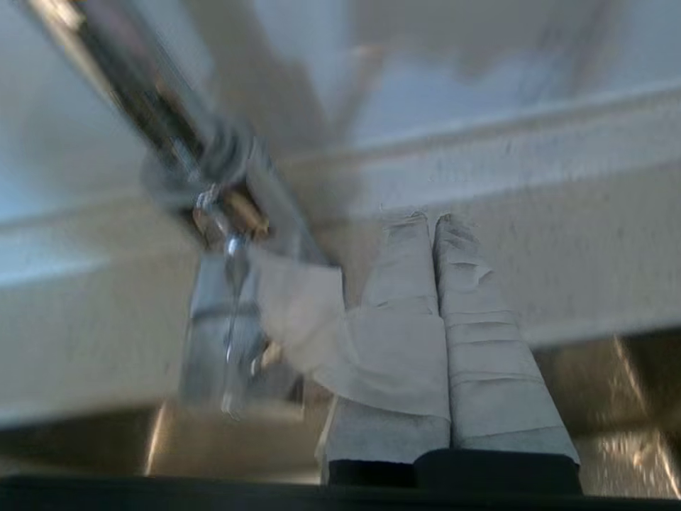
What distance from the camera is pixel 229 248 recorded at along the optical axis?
0.591 feet

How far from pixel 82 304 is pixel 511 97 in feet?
0.890

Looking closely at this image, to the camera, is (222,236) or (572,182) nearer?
(222,236)

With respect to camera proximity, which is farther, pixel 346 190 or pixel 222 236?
pixel 346 190

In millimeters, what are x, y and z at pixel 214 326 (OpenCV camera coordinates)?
(-46, 26, 172)

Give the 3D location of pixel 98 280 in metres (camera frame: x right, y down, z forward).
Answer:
(-0.148, 0.016, 0.295)

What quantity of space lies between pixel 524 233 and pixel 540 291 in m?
0.036

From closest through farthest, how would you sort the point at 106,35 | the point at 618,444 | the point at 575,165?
the point at 106,35, the point at 575,165, the point at 618,444

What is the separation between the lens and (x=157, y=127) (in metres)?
0.142

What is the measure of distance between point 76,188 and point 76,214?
19mm

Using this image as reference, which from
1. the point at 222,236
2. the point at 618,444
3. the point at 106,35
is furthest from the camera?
the point at 618,444

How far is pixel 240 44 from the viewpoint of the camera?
0.190m

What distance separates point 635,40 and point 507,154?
0.076 meters

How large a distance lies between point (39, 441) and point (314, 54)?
28.2 centimetres

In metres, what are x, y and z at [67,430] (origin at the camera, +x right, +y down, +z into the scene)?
(-0.158, 0.102, 0.278)

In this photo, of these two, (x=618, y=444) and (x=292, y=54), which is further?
(x=618, y=444)

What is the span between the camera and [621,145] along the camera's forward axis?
23.4cm

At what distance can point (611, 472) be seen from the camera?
1.201 feet

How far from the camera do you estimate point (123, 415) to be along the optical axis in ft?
0.866

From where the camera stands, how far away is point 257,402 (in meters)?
0.163

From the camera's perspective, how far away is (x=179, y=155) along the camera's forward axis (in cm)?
15.4

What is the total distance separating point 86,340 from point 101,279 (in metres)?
0.039

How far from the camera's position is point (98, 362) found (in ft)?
0.870
